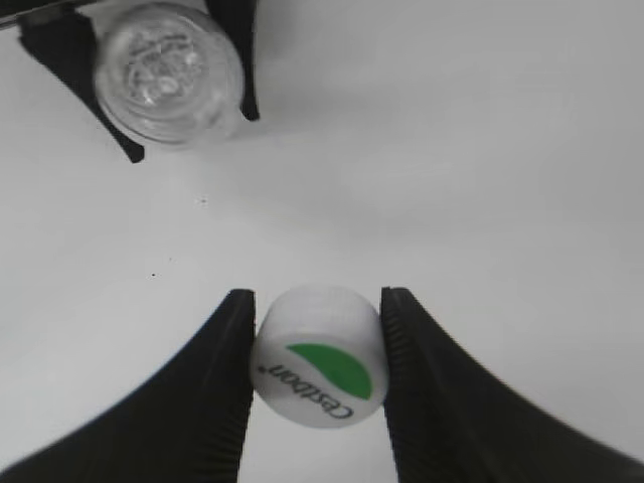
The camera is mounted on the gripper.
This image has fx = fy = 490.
the white cap near (317, 358) grasp width - 27 mm
the open bottle near (168, 71) range from camera - 195 mm
sensor-to-white cap near (317, 358) distance - 96 mm
